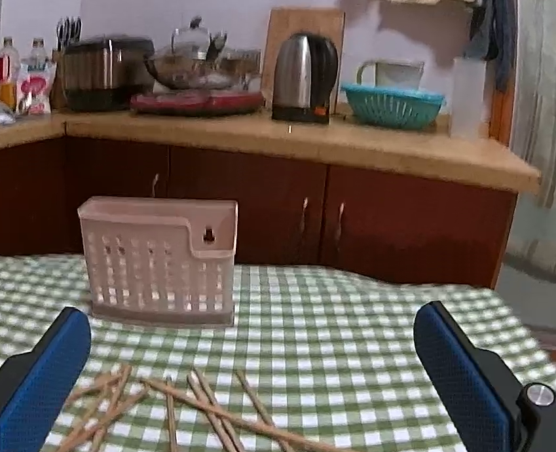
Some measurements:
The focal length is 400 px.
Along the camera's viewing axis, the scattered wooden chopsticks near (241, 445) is 0.318 metres out.
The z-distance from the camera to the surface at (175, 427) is 0.329 metres.
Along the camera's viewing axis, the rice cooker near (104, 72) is 1.035 metres out.
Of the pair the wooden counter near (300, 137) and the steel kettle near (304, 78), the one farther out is the steel kettle.
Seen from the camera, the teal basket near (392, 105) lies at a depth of 0.941 metres.
